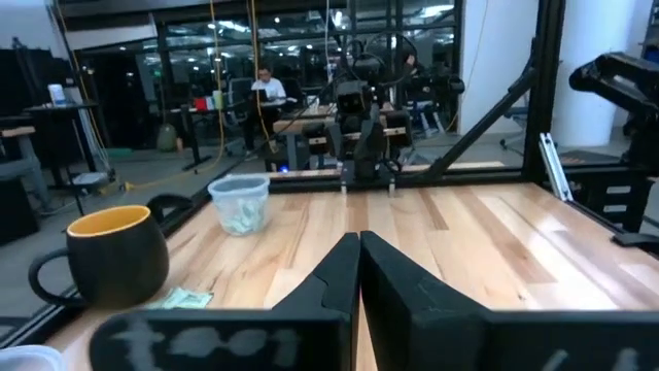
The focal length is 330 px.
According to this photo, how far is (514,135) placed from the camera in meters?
4.215

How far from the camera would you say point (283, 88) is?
388.7 centimetres

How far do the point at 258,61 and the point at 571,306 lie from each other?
424.5 cm

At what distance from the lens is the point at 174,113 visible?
4.299 metres

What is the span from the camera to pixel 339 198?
73.2 cm

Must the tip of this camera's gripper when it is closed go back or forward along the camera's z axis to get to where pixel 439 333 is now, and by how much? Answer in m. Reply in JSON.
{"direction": "back", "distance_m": 0.061}

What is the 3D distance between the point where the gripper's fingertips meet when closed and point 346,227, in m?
0.486

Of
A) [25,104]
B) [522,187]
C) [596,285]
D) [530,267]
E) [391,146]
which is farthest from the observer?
[25,104]

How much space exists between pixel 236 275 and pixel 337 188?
371 millimetres

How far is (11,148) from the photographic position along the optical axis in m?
2.789

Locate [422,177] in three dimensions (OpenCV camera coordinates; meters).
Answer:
(0.211, -0.025, 0.775)

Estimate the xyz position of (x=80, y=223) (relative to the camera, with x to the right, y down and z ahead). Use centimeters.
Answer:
(-30.4, 4.2, 39.9)

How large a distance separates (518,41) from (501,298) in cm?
480.8

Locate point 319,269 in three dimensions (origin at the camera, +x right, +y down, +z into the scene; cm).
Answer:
(-0.3, 1.9, 7.7)

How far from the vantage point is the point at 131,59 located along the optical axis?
4180 mm

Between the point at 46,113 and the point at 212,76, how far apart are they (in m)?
1.832

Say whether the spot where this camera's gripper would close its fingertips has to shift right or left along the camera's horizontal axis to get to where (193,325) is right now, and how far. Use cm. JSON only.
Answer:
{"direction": "left", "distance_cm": 2.5}

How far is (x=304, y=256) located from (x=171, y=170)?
3.914 metres

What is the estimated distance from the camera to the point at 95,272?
37.3 centimetres

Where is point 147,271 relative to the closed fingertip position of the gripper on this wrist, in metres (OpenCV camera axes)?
(-0.234, 0.082, 0.293)

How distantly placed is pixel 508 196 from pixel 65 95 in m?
3.672

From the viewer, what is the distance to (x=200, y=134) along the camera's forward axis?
13.429ft

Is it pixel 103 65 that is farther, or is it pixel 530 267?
pixel 103 65

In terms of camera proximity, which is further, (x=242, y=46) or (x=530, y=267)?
(x=242, y=46)

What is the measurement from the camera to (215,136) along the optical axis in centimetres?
409.8

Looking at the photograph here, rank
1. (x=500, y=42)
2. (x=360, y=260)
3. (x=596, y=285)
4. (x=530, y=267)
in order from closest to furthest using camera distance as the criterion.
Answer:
(x=360, y=260) → (x=596, y=285) → (x=530, y=267) → (x=500, y=42)

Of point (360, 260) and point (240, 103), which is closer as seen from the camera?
point (360, 260)
